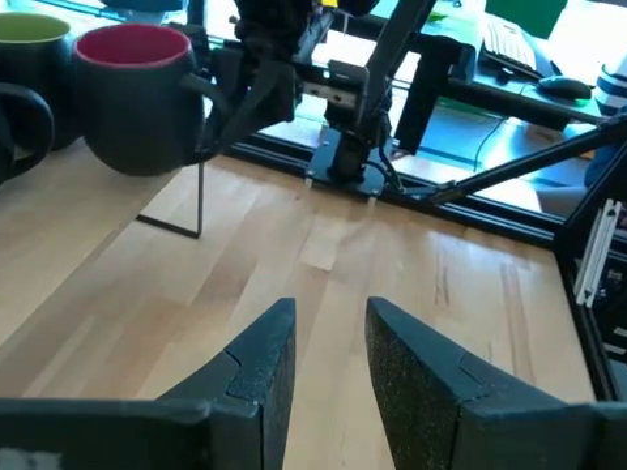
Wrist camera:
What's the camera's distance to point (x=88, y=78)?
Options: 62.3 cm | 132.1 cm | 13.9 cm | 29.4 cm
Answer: 29.4 cm
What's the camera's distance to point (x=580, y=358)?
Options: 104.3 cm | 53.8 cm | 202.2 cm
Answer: 53.8 cm
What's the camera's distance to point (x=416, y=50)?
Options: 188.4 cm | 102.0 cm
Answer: 102.0 cm
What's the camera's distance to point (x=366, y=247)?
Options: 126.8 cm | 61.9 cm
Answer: 61.9 cm
